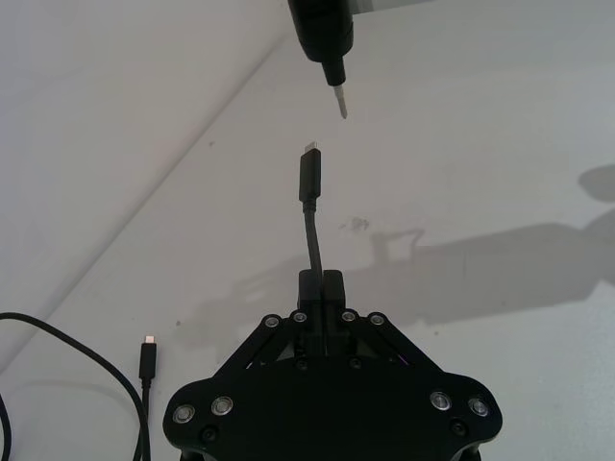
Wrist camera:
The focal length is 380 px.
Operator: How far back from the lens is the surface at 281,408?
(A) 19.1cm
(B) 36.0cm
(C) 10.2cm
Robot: (C)
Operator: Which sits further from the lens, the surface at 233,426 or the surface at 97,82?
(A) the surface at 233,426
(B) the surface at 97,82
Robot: (B)
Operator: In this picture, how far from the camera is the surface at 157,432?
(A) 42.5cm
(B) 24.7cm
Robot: (B)
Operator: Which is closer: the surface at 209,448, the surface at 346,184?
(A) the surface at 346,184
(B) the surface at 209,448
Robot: (B)
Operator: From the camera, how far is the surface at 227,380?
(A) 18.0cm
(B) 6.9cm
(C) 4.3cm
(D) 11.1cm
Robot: (D)
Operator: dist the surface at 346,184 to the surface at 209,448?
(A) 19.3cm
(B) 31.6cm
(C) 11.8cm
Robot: (B)
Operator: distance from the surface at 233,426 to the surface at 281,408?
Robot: 1.3cm.
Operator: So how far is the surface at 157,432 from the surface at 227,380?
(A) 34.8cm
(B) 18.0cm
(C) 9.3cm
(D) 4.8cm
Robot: (B)
